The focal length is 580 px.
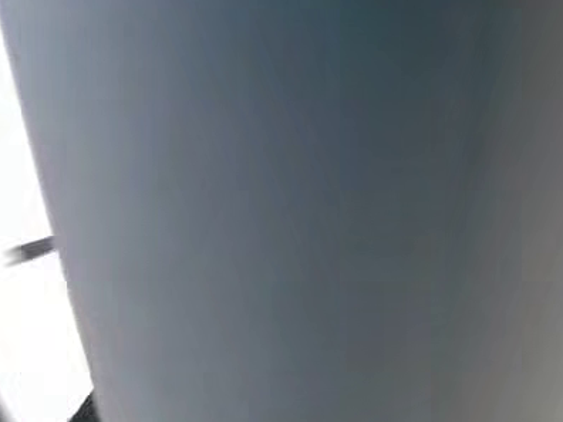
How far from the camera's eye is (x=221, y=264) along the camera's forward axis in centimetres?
5.3

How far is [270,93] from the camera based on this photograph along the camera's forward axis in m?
0.05

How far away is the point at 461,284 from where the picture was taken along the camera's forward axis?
0.173ft

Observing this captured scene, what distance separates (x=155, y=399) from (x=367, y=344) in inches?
0.91

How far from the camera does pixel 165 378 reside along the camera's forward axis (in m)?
0.06

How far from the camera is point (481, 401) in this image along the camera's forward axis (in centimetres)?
5.6

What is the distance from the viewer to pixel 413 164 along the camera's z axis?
0.159 feet

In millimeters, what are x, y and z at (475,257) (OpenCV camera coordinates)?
(17, 4, 52)

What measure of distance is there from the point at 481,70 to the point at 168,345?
38mm

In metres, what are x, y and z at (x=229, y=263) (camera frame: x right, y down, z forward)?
(-0.005, 0.005, 0.053)

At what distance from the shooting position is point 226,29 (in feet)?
0.15

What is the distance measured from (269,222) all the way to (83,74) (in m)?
0.02

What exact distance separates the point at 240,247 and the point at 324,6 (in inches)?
0.84

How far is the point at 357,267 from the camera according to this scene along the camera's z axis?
5.2 centimetres

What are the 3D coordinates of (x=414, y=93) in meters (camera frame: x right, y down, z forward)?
(0.010, -0.009, 0.047)

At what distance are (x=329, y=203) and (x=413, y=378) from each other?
2.0 centimetres

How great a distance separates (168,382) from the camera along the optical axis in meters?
0.06
